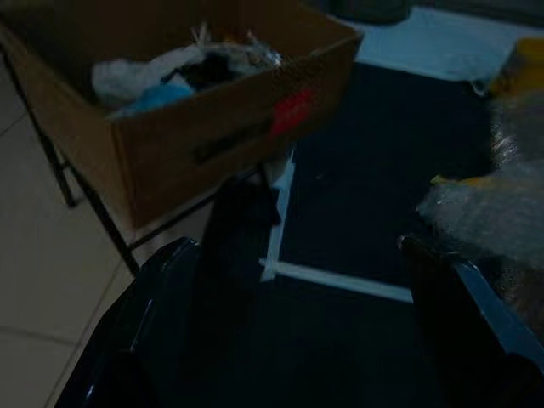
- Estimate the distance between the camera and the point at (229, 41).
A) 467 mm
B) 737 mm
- B) 737 mm
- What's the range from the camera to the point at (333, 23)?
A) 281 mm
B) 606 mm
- B) 606 mm
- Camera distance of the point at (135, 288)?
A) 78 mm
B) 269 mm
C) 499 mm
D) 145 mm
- A) 78 mm
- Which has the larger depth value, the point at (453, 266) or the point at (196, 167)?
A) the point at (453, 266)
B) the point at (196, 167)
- B) the point at (196, 167)
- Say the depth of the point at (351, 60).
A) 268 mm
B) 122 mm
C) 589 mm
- C) 589 mm
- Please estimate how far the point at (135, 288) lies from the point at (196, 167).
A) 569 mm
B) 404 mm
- B) 404 mm
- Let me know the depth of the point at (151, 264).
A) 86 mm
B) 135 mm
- A) 86 mm
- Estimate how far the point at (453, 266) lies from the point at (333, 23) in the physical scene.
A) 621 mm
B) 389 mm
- A) 621 mm
